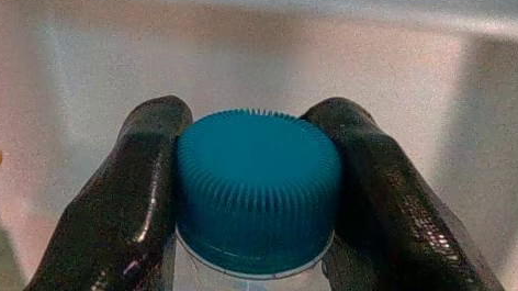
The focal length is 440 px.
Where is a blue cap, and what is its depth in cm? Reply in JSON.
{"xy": [258, 182], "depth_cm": 6.9}
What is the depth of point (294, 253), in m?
0.071
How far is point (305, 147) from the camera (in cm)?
7.6
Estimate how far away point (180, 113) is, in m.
0.089
